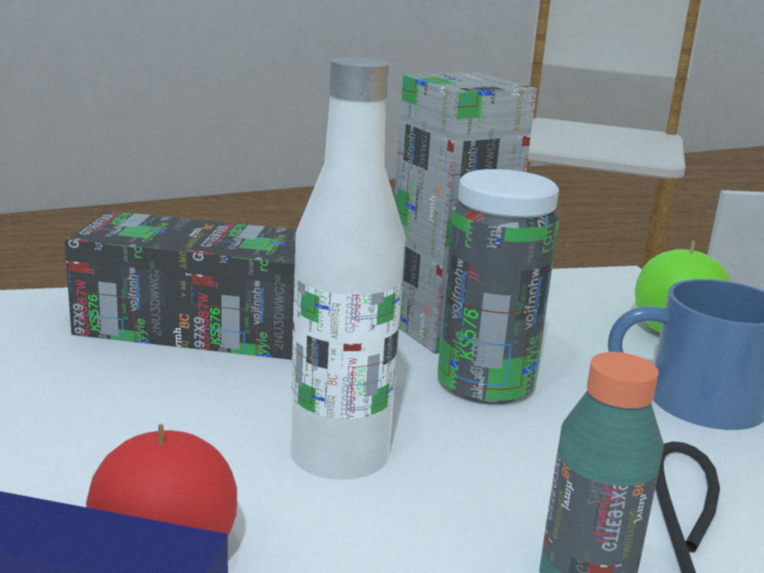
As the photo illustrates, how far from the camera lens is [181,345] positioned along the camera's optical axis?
66.5cm

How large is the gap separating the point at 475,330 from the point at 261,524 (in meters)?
0.194

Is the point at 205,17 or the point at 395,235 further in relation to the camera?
the point at 205,17

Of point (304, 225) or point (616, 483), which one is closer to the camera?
point (616, 483)

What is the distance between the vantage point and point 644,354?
0.706 meters

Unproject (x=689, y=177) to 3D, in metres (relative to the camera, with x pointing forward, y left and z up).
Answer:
(3.918, -1.320, 0.466)

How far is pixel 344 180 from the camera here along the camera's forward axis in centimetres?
47.1

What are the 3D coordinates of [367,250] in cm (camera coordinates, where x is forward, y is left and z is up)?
(47.4, 0.8, 1.9)

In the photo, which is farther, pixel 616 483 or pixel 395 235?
pixel 395 235

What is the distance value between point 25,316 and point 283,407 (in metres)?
0.239

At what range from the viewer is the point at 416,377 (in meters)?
0.646

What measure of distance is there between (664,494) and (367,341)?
0.628 feet

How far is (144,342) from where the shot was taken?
669 millimetres

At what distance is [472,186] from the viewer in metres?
0.572

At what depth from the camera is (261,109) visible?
10.614 ft

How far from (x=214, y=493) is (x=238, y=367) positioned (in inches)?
8.96

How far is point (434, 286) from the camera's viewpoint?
668mm
